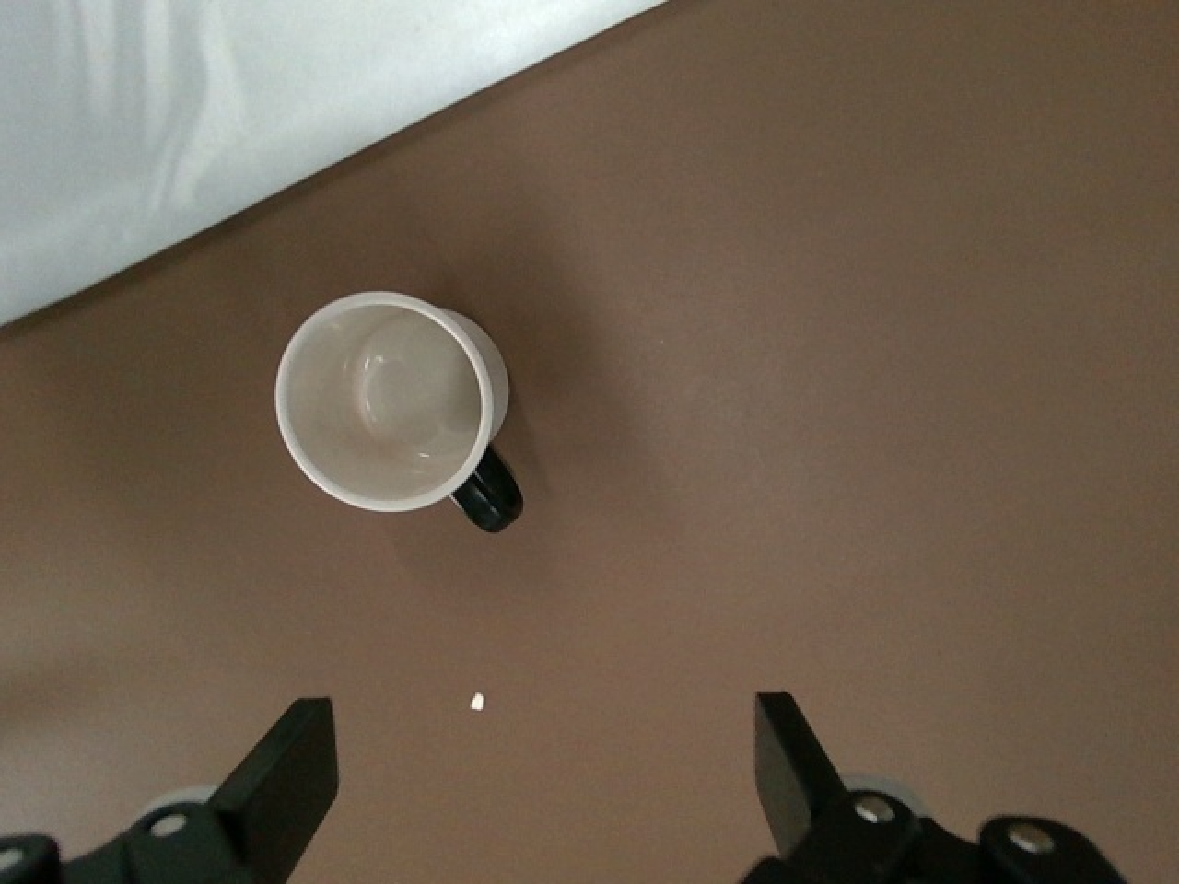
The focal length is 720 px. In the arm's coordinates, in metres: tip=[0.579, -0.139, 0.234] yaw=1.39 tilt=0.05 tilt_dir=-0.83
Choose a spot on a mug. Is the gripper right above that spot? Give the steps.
Mug: at (391, 402)
Going straight down, the gripper lands at: (582, 488)
Gap right in the picture ≈ -0.103 m
Gap up in the picture ≈ 0.048 m
Picture right, in the arm's axes = (cos(yaw), sin(yaw)) = (cos(1.39), sin(1.39)) = (0.180, 0.984)
Picture up, in the arm's axes = (-sin(yaw), cos(yaw)) = (-0.984, 0.180)
Move = gap right * picture right + gap up * picture up = -0.103 * (0.180, 0.984) + 0.048 * (-0.984, 0.180) = (-0.066, -0.093) m
New position = tip + move = (0.579, -0.139) + (-0.066, -0.093) = (0.513, -0.232) m
Distance to move = sqrt((-0.066)^2 + (-0.093)^2) = 0.114 m
Lined up (within 0.02 m)? 0.114 >= 0.02, so no
